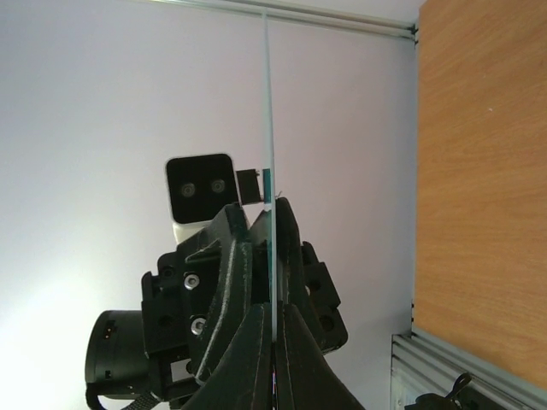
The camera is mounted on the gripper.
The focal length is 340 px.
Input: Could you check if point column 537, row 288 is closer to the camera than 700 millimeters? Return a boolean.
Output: true
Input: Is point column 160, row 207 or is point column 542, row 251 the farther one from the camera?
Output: point column 160, row 207
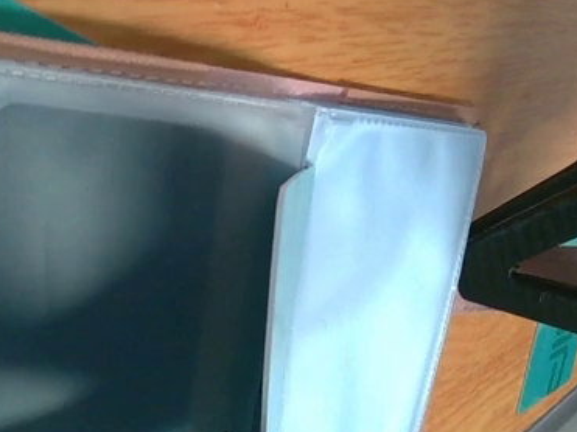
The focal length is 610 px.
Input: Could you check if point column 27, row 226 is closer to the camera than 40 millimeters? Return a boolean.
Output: false
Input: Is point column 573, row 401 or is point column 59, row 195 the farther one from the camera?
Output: point column 573, row 401
